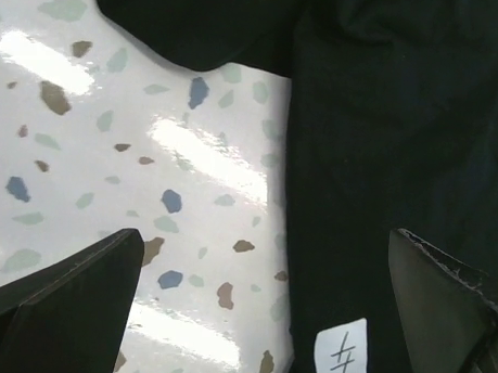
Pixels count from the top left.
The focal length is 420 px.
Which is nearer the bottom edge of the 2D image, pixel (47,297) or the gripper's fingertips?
Pixel (47,297)
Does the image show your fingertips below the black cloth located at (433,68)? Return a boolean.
True
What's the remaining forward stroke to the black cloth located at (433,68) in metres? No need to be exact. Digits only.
0.22
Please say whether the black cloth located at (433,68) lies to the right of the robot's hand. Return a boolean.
True
